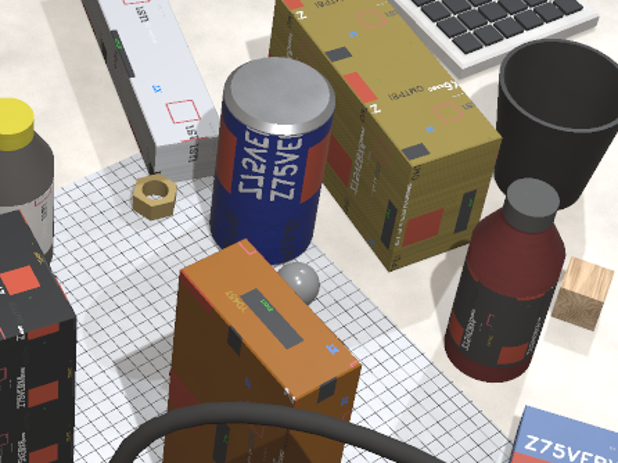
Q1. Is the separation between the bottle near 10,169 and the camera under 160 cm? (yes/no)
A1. yes

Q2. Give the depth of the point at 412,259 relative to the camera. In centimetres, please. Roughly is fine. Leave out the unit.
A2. 109

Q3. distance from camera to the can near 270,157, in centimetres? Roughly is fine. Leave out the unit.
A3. 101

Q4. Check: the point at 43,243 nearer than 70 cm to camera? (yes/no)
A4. no

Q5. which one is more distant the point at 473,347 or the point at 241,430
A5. point at 473,347

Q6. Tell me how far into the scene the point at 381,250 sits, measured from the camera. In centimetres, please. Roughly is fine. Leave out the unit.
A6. 109

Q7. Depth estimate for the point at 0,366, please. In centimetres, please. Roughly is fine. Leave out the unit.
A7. 79

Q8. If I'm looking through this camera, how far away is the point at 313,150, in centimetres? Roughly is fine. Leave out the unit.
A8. 101

